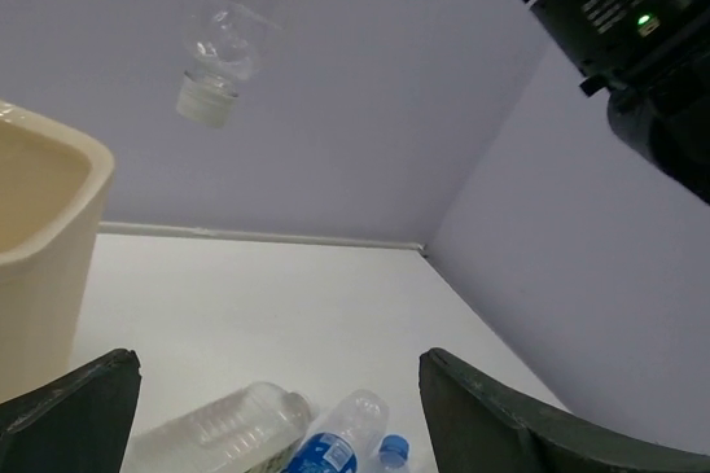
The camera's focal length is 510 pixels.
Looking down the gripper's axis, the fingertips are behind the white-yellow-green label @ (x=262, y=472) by 3.8 inches.
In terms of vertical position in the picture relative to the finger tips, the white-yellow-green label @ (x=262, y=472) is further down.
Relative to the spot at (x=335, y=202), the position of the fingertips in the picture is lower.
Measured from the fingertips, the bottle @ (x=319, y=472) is 14.5 inches away.
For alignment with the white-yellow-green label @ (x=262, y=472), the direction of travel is left.
